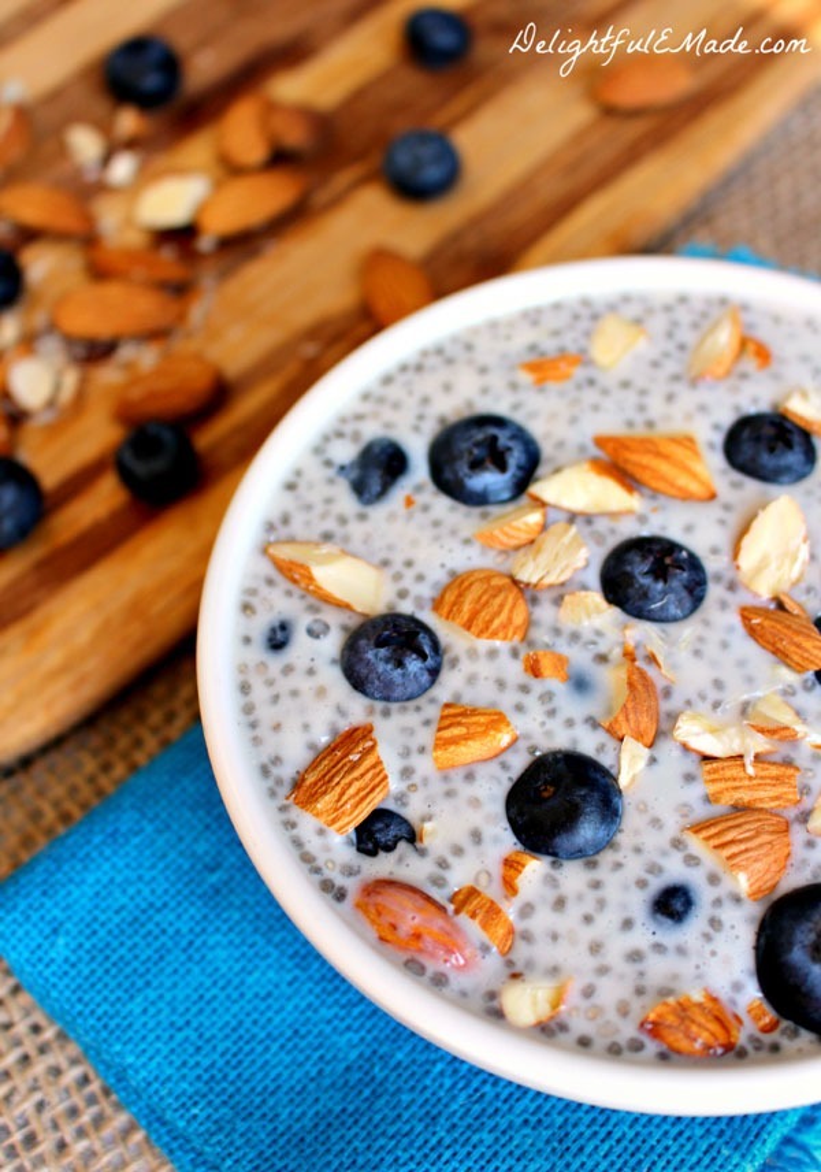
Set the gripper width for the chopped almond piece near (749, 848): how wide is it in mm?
~12 millimetres

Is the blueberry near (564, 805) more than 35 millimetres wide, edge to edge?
no

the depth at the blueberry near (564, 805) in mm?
~252 millimetres

